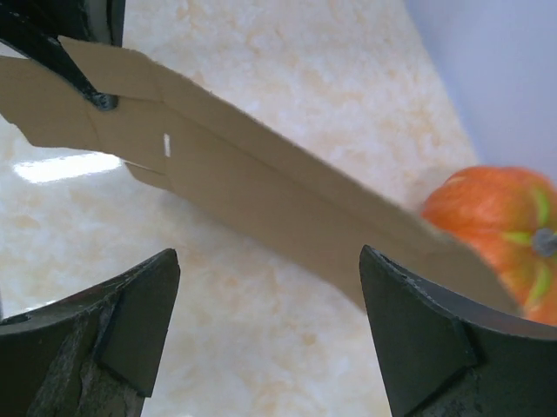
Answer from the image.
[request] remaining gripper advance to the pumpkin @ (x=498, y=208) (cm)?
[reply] Approximately 17 centimeters.
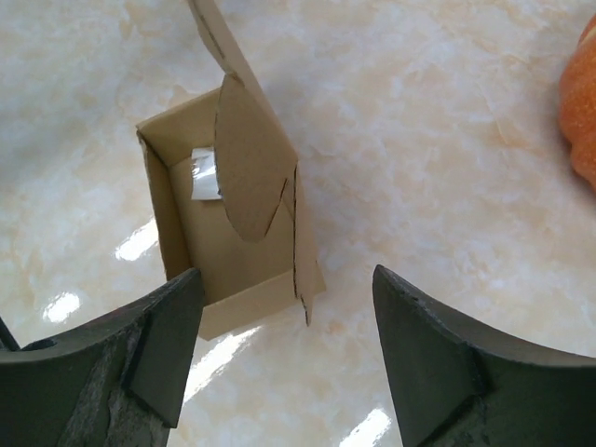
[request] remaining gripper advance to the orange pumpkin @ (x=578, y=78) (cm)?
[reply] Approximately 19 centimeters.
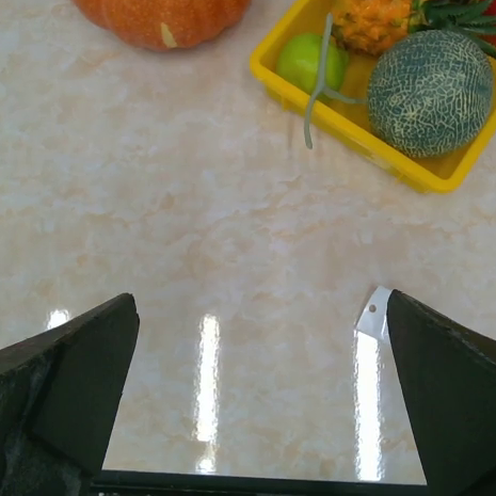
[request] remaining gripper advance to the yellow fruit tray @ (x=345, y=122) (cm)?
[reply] Approximately 28 centimeters.
